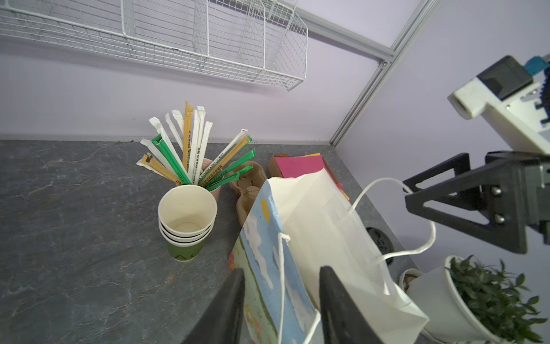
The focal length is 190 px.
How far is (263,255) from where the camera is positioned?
0.867 ft

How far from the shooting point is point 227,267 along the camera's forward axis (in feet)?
1.367

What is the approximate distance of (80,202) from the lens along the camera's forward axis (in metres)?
0.395

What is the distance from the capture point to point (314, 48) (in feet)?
1.948

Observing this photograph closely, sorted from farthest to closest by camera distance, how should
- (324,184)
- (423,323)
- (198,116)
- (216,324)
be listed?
(198,116) → (324,184) → (423,323) → (216,324)

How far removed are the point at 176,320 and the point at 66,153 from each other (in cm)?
43.6

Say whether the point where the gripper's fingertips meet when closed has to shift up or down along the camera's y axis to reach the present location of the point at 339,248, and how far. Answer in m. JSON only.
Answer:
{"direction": "down", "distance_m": 0.061}

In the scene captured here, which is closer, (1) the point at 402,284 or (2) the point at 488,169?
(2) the point at 488,169

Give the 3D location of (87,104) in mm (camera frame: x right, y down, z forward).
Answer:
(-459, -147, 464)

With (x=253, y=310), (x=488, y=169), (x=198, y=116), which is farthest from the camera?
(x=198, y=116)

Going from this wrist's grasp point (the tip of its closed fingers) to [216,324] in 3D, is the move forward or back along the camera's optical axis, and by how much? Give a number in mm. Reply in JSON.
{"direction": "back", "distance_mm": 33}

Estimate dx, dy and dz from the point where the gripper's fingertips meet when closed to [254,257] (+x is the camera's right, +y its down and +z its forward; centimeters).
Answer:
(-3.5, 7.3, 19.6)

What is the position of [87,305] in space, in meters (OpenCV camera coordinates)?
(-0.306, 0.202, 0.309)

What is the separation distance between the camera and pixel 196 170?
0.421 m

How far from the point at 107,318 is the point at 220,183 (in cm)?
26.3

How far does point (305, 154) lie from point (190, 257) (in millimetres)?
553

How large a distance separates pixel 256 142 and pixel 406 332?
644 millimetres

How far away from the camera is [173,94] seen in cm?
52.7

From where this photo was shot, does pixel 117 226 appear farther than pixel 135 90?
No

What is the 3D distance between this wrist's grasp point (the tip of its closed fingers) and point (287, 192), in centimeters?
19.7

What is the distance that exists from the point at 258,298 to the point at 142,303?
0.210 meters

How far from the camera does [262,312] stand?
285 mm

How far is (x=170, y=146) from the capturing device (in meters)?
0.309

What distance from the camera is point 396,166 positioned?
71.9 centimetres

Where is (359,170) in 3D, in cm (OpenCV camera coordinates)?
(35.3, 0.4, 85.0)

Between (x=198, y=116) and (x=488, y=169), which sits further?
(x=198, y=116)

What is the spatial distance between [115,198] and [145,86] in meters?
0.264
